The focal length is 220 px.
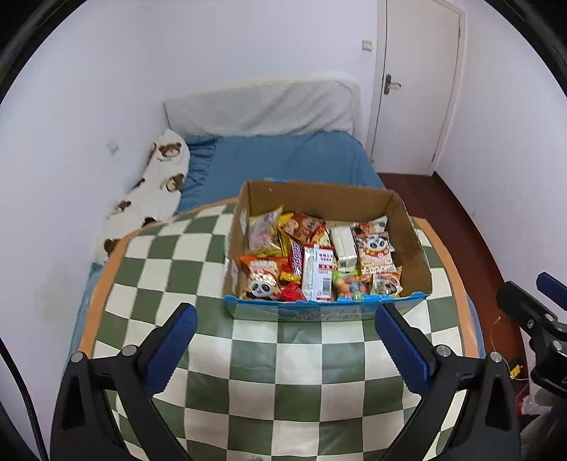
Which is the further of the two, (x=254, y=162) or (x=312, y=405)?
(x=254, y=162)

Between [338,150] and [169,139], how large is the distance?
1.194m

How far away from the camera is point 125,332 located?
13.07 inches

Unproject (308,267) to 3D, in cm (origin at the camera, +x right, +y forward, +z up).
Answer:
(4.4, 38.6, -4.9)

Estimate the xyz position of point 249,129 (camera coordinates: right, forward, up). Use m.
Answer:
(-0.273, 1.558, 0.878)

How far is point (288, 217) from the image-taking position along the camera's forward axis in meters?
0.465

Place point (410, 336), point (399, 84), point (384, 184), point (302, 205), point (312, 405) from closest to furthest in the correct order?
1. point (410, 336)
2. point (312, 405)
3. point (302, 205)
4. point (399, 84)
5. point (384, 184)

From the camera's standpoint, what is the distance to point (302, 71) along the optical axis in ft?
4.127

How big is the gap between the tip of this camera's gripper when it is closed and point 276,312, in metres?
0.208

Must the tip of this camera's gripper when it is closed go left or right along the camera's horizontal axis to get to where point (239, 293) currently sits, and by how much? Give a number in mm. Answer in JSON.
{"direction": "left", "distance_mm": 81}

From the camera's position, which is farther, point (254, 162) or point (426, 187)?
point (426, 187)

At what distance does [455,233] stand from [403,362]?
2.053 metres

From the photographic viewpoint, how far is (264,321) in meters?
0.371

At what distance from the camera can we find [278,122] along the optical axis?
1.524 meters

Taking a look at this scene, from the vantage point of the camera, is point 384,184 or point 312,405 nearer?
point 312,405

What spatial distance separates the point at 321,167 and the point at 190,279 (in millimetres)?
1064

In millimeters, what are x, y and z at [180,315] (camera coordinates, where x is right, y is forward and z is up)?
(-49, 91, -36)

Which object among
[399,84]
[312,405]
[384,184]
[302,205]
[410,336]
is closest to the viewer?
[410,336]

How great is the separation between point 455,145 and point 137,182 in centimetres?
274.1

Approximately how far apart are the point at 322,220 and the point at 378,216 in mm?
149

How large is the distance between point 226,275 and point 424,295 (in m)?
0.312

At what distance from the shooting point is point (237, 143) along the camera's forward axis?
1.483m

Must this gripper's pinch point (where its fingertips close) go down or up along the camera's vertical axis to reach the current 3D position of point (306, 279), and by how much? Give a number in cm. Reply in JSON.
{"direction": "down", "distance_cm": 3.6}

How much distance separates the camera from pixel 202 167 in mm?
1320

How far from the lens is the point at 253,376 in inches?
12.47

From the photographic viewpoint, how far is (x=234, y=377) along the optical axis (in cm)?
31.4

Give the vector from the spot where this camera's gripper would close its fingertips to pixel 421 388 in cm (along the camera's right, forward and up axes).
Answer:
(5.1, -7.6, -2.0)
